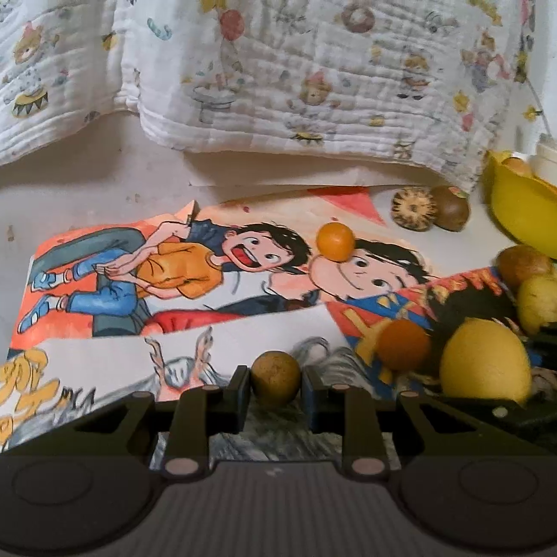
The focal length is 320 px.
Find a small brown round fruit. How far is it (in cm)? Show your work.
Position in the image: (275, 372)
Endpoints: (272, 350), (279, 405)
Span in the image = √((279 - 272)² + (405 - 350)²) = 55 px
Physical span ≈ 2.6 cm
Distance = focal length × physical span / span in the image = 320 × 2.6 / 55 = 15.1 cm
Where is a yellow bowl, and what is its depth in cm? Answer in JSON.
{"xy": [530, 209], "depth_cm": 29.4}
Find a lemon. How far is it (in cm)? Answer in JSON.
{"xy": [485, 362], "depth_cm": 13.1}
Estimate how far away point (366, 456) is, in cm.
6.3
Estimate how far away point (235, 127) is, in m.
0.21
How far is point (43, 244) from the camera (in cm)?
25.7
